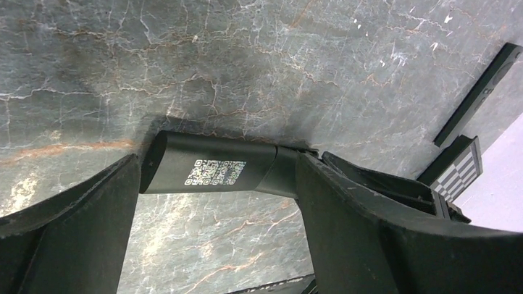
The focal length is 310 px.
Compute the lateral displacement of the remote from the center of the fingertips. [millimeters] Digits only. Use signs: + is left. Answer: -342
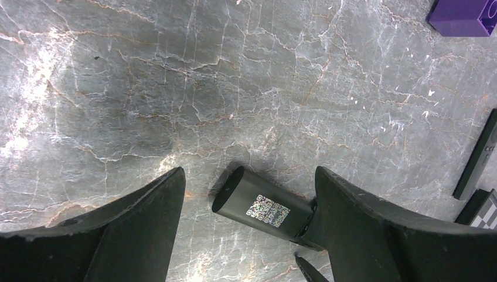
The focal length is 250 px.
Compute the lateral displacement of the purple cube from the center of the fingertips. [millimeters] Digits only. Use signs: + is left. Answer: -176
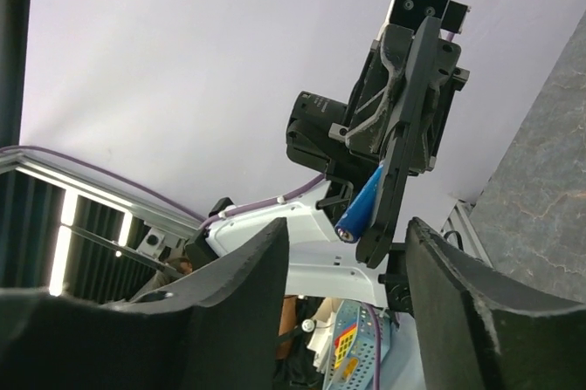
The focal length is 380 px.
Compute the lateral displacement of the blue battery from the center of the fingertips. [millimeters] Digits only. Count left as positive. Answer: -2
